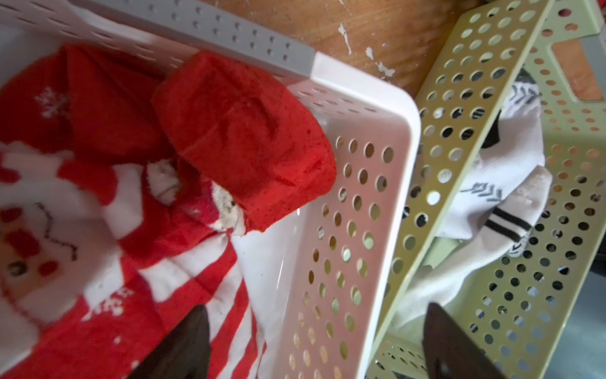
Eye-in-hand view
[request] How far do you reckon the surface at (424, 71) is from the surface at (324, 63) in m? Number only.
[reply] 0.167
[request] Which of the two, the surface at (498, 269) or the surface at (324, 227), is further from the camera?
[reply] surface at (498, 269)
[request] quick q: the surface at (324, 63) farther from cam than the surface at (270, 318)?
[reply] nope
